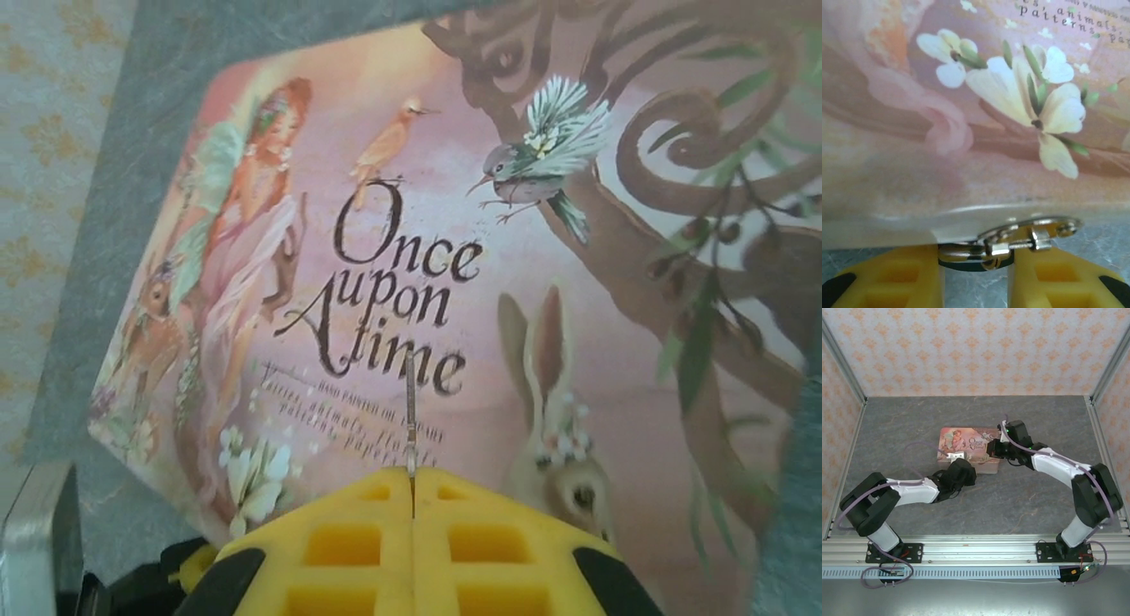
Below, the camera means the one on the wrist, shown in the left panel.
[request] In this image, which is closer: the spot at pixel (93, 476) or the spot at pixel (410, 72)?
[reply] the spot at pixel (410, 72)
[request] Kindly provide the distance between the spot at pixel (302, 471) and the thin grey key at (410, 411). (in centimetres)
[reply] 4.1 cm
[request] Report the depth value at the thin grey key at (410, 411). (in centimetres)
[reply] 12.7 cm
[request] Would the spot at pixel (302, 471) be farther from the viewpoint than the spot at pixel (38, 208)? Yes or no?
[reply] no
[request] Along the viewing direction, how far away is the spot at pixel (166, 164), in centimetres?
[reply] 44.8 cm
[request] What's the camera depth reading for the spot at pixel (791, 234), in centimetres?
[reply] 9.4 cm
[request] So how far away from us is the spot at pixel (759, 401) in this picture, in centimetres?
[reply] 9.1 cm
